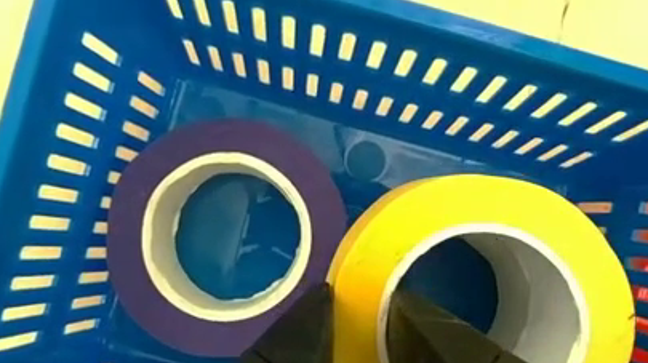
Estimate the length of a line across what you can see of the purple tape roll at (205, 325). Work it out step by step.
Actual size ≈ 6.1 cm
Opposite edges: (126, 309), (308, 150)
Size in the image = sqrt((308 - 126)^2 + (309 - 150)^2) = 242 px
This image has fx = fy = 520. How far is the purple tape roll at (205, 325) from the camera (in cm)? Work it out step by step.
Depth = focal length * actual size / size in the image = 520 * 6.1 / 242 = 13.1 cm
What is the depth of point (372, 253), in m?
0.10
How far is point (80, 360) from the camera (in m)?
0.14
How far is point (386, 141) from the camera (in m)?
0.16
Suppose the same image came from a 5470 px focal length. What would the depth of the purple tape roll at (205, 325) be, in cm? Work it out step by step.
Depth = focal length * actual size / size in the image = 5470 * 6.1 / 242 = 137.9 cm
